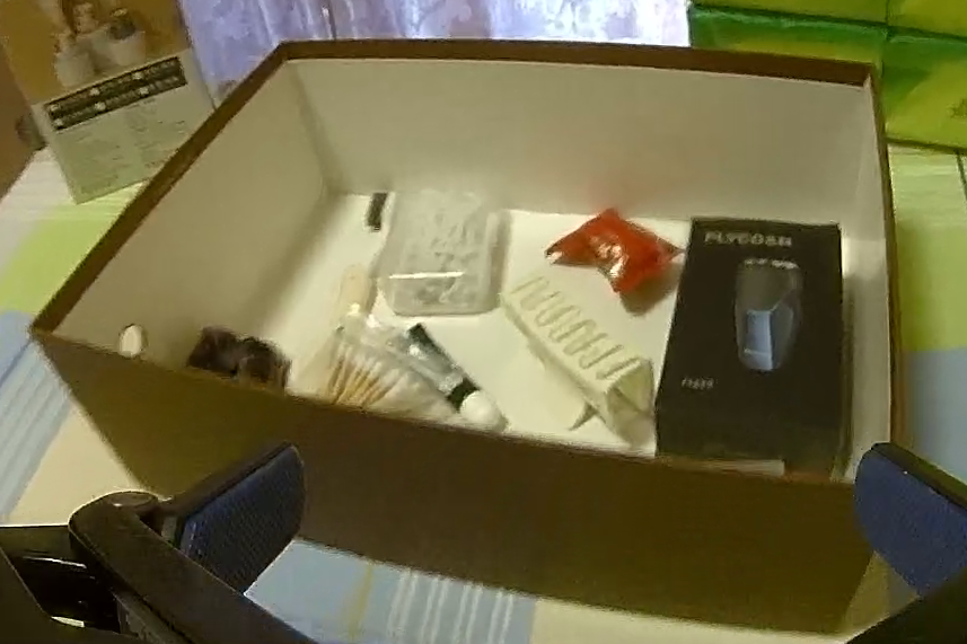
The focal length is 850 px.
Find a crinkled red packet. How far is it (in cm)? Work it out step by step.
Pixel: (613, 245)
Edges: (576, 230), (657, 277)
Size in pixels = sqrt((657 - 576)**2 + (277 - 230)**2) = 94 px
Real size ~ 5.2 cm
Distance from the camera = focal length * real size / size in pixels = 850 * 5.2 / 94 = 47.0 cm
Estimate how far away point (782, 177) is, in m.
0.45
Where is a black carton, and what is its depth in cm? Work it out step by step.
Pixel: (750, 340)
Edges: (669, 340), (844, 350)
Size in pixels = sqrt((844 - 669)**2 + (350 - 340)**2) = 175 px
Real size ~ 7.7 cm
Distance from the camera = focal length * real size / size in pixels = 850 * 7.7 / 175 = 37.4 cm
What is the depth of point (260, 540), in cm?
11.0
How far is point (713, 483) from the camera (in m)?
0.24
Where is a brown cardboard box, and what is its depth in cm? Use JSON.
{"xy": [472, 513], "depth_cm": 28.8}
